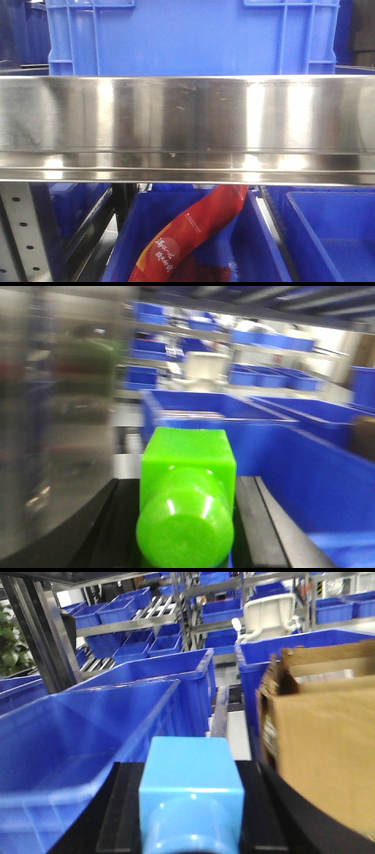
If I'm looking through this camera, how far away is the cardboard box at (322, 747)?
31.4 cm
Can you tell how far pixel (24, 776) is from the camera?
56.1 cm
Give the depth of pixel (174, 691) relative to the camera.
55.6 cm
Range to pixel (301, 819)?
7.5 cm
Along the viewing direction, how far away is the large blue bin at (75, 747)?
70.2 cm
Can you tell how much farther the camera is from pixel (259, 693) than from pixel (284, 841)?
26.6 cm
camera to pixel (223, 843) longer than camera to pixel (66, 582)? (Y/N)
N
